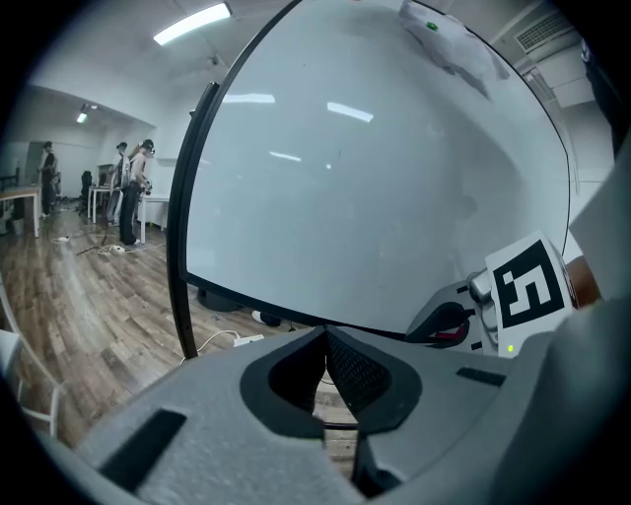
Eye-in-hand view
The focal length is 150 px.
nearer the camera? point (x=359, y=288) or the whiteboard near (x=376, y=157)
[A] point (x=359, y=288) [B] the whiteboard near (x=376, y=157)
B
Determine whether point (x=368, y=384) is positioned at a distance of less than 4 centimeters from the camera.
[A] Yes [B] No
B
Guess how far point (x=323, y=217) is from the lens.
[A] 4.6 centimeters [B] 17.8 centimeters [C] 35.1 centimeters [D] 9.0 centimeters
B
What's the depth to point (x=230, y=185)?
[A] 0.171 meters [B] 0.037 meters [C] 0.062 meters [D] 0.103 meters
A
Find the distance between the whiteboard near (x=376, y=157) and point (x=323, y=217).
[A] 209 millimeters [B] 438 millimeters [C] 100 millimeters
C
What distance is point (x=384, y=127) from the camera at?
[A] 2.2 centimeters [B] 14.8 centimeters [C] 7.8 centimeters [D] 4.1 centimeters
B
